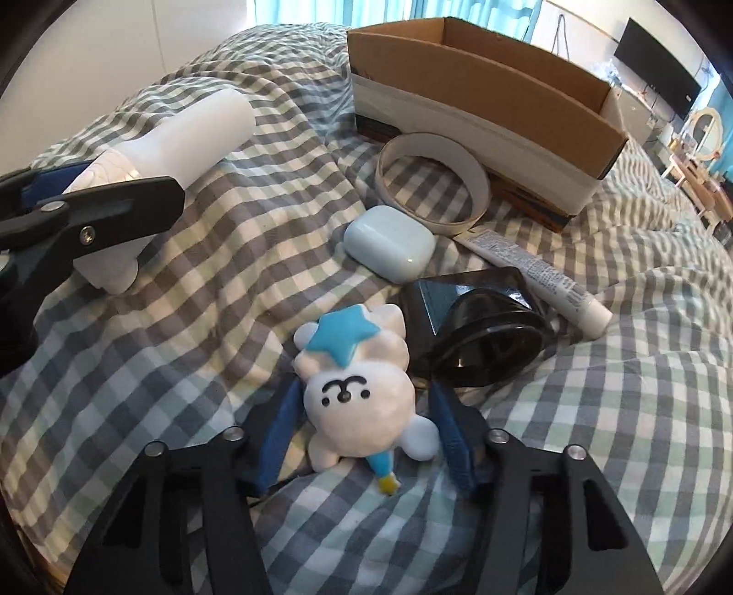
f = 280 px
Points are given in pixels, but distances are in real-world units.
| the spot at pixel (587, 434) to the spot at pixel (330, 140) straight line | 24.8 cm. |
| camera-to-spot at pixel (330, 140) distance | 20.1 cm. |
| estimated depth of the spot at pixel (219, 244) | 11.8 cm. |
| camera proximity the spot at pixel (303, 79) vs the spot at pixel (416, 304) | The spot at pixel (416, 304). |
| depth reading for the spot at pixel (587, 434) | 6.9 cm. |
| the spot at pixel (221, 438) camera range | 7.2 cm. |
